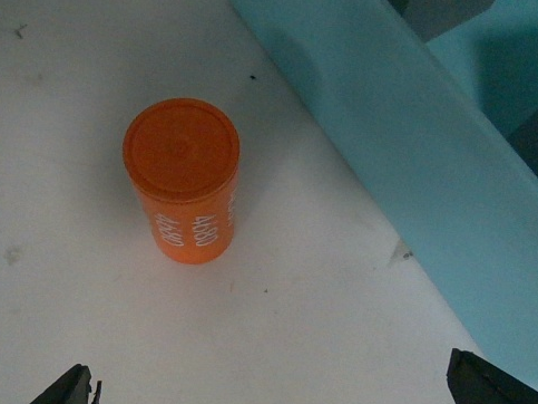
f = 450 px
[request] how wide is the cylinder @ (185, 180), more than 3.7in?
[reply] No
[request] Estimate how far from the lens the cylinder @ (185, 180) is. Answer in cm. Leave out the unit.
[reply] 16.4
